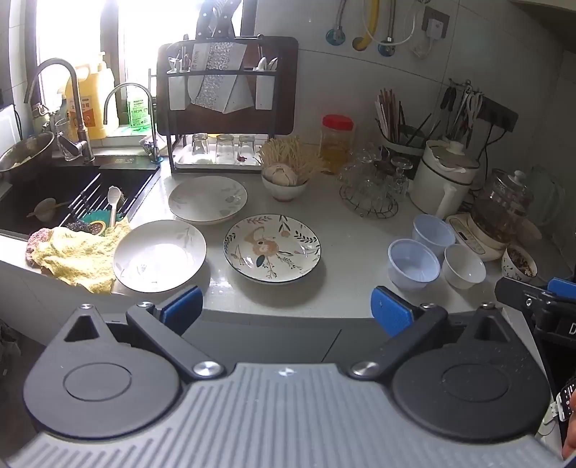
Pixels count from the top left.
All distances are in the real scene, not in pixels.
From the spot at (141, 284) to the spot at (148, 275) it is 2.8 cm.
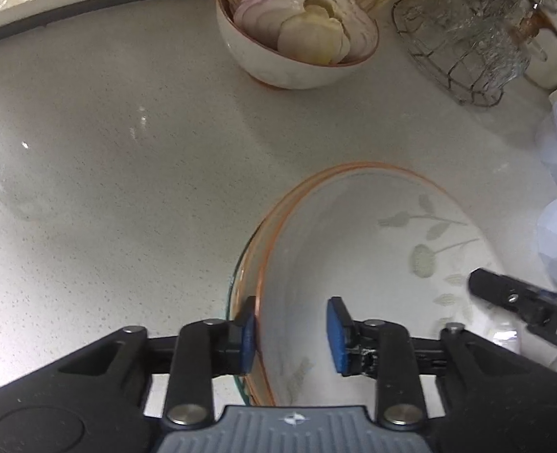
From the spot at (172, 231) to the spot at (106, 386) it is 15.4 cm.
